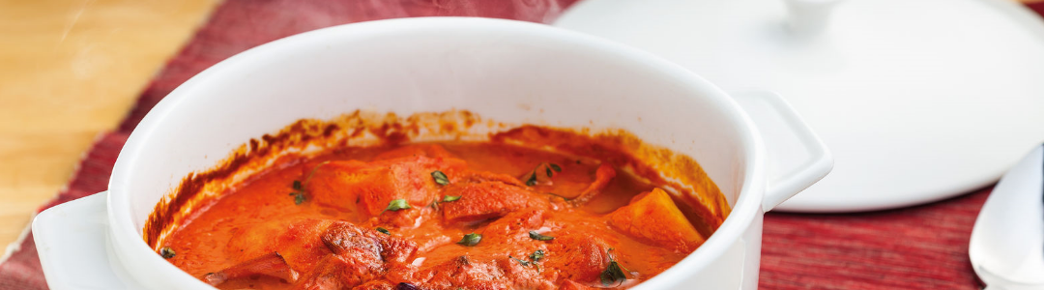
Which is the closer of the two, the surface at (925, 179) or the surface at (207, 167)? The surface at (207, 167).
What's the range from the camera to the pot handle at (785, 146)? 384 mm.
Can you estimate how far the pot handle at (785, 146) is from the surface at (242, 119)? 165 mm.
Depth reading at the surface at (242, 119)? 442 mm.
